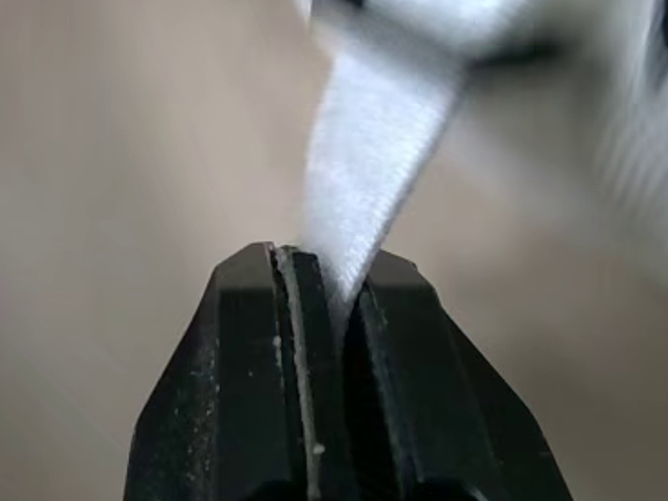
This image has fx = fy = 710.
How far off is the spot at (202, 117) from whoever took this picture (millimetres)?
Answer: Approx. 157 millimetres
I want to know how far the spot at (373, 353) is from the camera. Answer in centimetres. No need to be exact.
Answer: Approx. 7 centimetres
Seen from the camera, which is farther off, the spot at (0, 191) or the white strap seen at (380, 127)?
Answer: The spot at (0, 191)
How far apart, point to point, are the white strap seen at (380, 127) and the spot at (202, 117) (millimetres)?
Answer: Approx. 92 millimetres
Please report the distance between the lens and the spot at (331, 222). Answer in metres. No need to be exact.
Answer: Approx. 0.08 metres
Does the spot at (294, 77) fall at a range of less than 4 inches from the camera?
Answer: No
